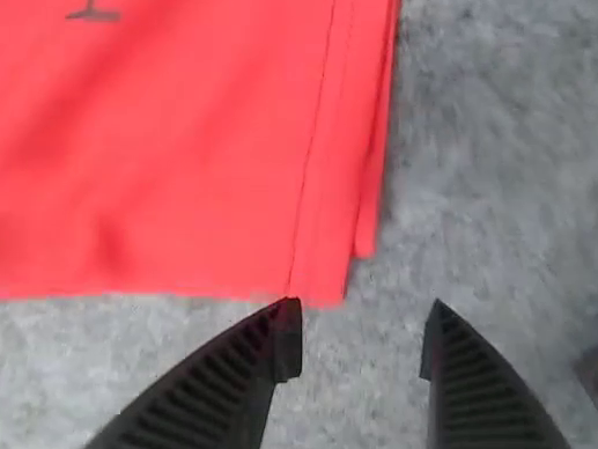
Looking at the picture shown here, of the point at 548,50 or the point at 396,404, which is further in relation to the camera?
the point at 396,404

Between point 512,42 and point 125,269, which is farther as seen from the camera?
point 125,269

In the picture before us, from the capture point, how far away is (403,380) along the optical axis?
19.1 centimetres

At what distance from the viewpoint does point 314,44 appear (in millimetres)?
160

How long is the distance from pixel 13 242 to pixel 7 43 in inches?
2.47

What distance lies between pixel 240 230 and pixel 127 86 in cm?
5.6

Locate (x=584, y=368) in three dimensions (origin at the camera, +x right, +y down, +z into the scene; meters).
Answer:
(0.105, 0.053, 0.185)

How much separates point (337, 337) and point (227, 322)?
4.0 centimetres

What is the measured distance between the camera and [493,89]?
0.528 ft

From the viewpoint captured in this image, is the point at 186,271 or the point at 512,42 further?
the point at 186,271

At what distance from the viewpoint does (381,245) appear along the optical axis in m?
0.18

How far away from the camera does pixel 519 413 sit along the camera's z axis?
88 mm

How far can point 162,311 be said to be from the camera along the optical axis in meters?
0.19

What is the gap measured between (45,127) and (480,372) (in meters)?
0.15

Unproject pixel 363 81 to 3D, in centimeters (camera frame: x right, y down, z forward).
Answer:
(2.0, -4.4, 16.0)

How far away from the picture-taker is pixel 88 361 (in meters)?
0.20

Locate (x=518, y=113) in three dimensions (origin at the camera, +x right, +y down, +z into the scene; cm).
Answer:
(7.0, -3.5, 16.2)

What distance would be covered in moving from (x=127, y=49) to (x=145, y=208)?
49 mm

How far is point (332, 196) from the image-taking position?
0.17 m

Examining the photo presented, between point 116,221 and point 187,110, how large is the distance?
43 mm

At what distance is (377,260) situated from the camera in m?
0.18
